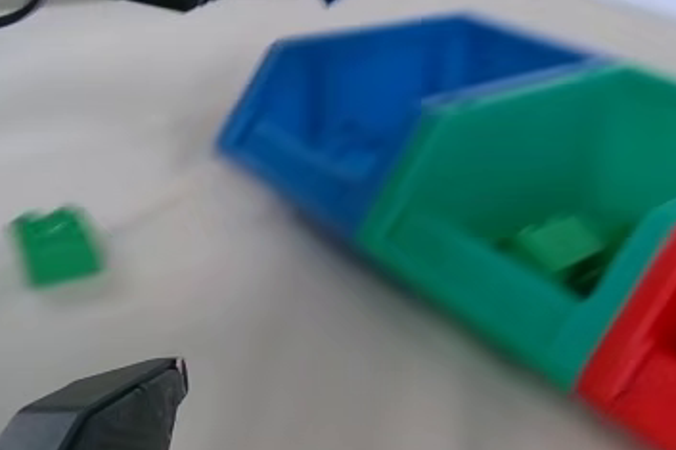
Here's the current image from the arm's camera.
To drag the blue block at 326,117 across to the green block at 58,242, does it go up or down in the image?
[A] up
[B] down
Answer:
[B] down
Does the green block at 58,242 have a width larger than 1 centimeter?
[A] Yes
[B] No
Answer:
[A] Yes
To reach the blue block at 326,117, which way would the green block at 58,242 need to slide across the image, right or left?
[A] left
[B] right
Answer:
[B] right
